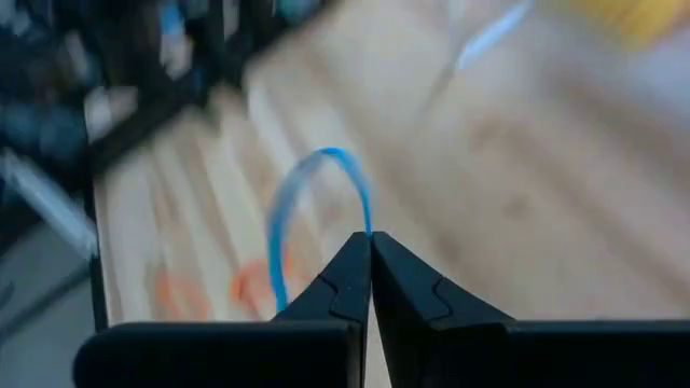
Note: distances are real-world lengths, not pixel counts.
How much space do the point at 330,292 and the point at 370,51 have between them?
40.5cm

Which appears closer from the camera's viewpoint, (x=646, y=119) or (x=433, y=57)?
(x=646, y=119)

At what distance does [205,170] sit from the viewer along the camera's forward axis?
0.45 m

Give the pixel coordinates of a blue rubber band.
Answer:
(311, 199)

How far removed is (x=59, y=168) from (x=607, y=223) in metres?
0.64

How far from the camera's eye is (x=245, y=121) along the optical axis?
18.00 inches

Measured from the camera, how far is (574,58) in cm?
32.6

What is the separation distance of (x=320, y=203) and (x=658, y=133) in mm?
297

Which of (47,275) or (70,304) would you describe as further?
(47,275)

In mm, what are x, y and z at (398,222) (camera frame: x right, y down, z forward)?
(52, 29, 331)

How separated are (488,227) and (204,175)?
34.1 centimetres

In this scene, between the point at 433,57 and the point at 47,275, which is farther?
the point at 47,275

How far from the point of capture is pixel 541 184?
0.30 metres

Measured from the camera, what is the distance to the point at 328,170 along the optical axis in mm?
382

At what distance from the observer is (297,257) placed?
0.36 m

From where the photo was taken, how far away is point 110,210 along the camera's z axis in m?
0.49

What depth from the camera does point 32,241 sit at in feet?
1.75

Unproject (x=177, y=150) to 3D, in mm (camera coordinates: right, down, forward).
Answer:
(-231, -58, 486)
